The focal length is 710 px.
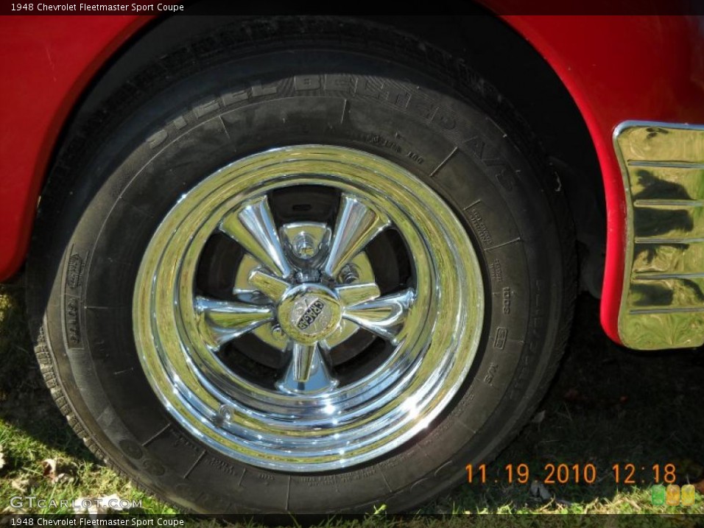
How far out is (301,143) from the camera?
181 centimetres

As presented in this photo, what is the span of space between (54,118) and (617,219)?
1387 mm

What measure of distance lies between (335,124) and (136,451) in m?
1.08

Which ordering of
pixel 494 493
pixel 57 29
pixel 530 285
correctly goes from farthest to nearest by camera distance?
pixel 494 493 → pixel 530 285 → pixel 57 29

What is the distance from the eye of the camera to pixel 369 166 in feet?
6.27

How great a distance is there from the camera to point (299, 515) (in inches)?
84.0

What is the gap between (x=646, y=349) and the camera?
75.2 inches

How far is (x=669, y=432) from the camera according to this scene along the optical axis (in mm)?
2573

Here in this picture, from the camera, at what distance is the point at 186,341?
2.18 m

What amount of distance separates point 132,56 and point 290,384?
1.11 metres

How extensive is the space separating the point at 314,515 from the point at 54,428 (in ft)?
3.31

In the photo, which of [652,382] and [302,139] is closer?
[302,139]

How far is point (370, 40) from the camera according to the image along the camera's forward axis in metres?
1.76

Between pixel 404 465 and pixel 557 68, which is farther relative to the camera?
pixel 404 465

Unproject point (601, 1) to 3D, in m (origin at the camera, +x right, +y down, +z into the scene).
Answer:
(0.58, -0.61, 1.64)

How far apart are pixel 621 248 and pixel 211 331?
4.08 ft

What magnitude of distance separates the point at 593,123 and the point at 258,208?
3.20 ft

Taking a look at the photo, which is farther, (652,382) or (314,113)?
(652,382)

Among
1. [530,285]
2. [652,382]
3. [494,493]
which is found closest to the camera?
[530,285]

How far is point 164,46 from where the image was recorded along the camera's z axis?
6.11 ft

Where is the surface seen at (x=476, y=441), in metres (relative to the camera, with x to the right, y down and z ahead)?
(0.37, 0.53, 2.11)

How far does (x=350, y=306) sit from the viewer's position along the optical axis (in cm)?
229

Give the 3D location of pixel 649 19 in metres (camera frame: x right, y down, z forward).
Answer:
(0.69, -0.57, 1.64)
